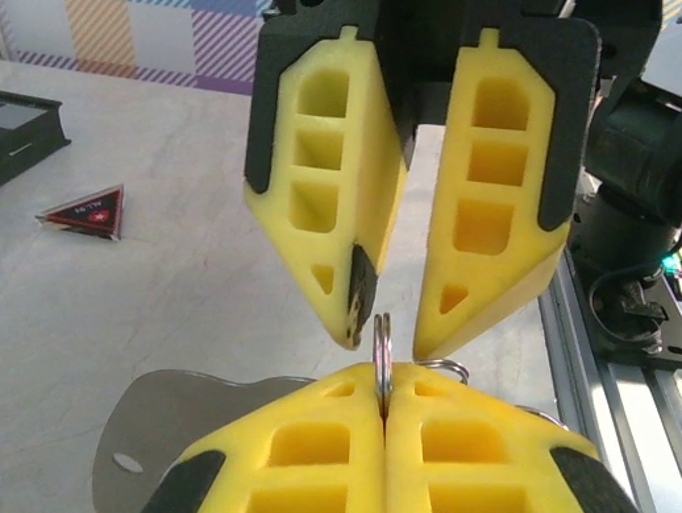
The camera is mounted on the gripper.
Q1. lateral offset of the small red triangle from the gripper fingers? [m] Tell me briefly.
A1. Should be 0.222 m to the left.

Q2. How much reach is still needed along the approach axis to get level with the small red triangle? [m] Tell me briefly.
A2. 0.285 m more.

